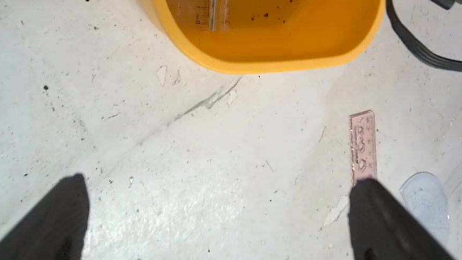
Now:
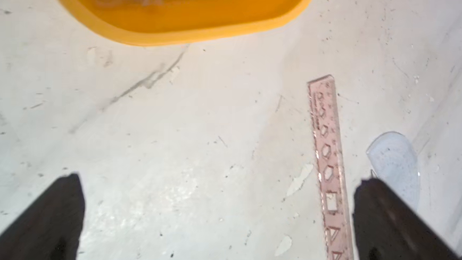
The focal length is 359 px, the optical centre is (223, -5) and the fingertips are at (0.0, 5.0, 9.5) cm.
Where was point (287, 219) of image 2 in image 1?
[322, 249]
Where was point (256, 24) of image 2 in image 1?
[311, 61]
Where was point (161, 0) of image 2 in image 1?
[225, 27]
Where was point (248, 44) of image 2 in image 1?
[298, 74]
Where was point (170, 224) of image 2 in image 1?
[217, 241]
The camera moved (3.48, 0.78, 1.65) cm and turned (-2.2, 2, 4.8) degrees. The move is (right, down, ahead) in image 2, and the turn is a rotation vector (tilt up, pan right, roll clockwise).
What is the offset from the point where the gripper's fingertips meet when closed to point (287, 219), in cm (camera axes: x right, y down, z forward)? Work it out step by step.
In image 1: (322, 249)
Lens distortion: small
Without the rotation = (322, 249) rotated by (2.2, -2, -4.8) degrees = (326, 218)
Parallax in x = 326 − 287 = 39 px
Pixels from centre = 326 − 223 = 103 px
Depth = (focal length × move right − pixels from centre × move ahead) / parallax = (359 × 3.48 − 103 × 1.65) / 39 = (1249.32 − 169.95) / 39 = 1079.37 / 39 = 27.7 cm
Right of the camera ≈ 5.0 cm
Down from the camera ≈ 16.2 cm
From the fingertips = (right, down, depth) − fingertips = (5.0, 16.2, 27.7) − (0.0, 5.0, 9.5) = (5.0, 11.2, 18.2) cm
Between the fingers? no
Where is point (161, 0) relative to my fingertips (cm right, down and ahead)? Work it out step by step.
In image 1: (225, 27)
Lens distortion: small
Without the rotation = (225, 27) rotated by (2.2, -2, -4.8) degrees = (215, 13)
Parallax in x = 215 − 161 = 54 px
Pixels from centre = 215 − 223 = -8 px
Depth = (focal length × move right − pixels from centre × move ahead) / parallax = (359 × 3.48 − (-8) × 1.65) / 54 = (1249.32 − (-13.2)) / 54 = 1262.52 / 54 = 23.4 cm
Right of the camera = (x − centre x) × depth / focal length = (161 − 223) × 23.4 / 359 = -4.0 cm
Down from the camera = (y − centre y) × depth / focal length = (0 − (-5)) × 23.4 / 359 = 0.3 cm
From the fingertips = (right, down, depth) − fingertips = (-4.0, 0.3, 23.4) − (0.0, 5.0, 9.5) = (-4.0, -4.7, 13.9) cm
Between the fingers? no
